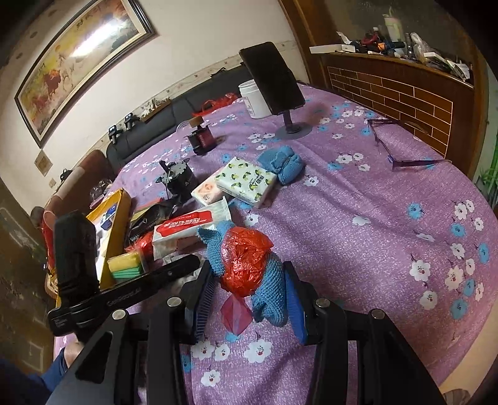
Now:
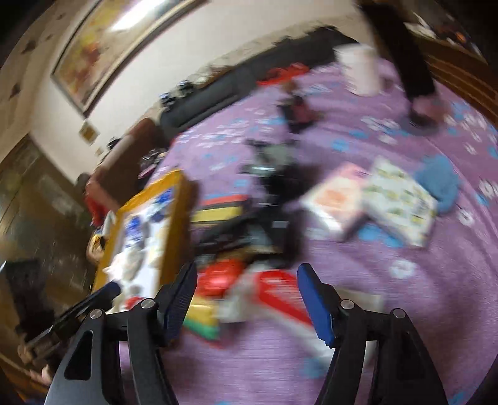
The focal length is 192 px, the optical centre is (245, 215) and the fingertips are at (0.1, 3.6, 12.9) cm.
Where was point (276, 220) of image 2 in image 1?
[175, 205]
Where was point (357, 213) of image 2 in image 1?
[220, 193]
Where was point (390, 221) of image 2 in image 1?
[235, 192]
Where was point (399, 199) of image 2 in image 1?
[240, 178]
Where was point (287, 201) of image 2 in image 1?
[186, 199]
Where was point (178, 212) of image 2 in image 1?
[121, 217]
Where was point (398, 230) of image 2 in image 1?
[242, 196]
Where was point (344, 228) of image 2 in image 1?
[211, 202]
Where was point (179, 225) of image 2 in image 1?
[122, 225]
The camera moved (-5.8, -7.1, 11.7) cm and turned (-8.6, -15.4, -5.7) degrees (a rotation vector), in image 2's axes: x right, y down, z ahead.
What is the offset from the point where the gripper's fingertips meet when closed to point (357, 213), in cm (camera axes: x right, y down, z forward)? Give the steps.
Match in image 1: (220, 193)
Lens distortion: too large to triangulate
Depth ~ 14.4 cm
Right of the camera ~ 9.6 cm
Down from the camera ~ -0.1 cm
Offset = (right, down, depth) - fingertips = (9.6, -0.1, 14.4) - (0.1, 3.6, 12.9) = (9.5, -3.7, 1.5) cm
Between the fingers? no
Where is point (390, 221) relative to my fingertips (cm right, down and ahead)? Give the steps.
Match in image 1: (235, 192)
Lens distortion: too large to triangulate
Depth ~ 12.0 cm
Right of the camera ~ 11.5 cm
Down from the camera ~ 0.5 cm
Offset = (right, down, depth) - fingertips = (11.5, 0.5, 12.0) - (0.1, 3.6, 12.9) = (11.4, -3.1, -0.9) cm
Between the fingers? no
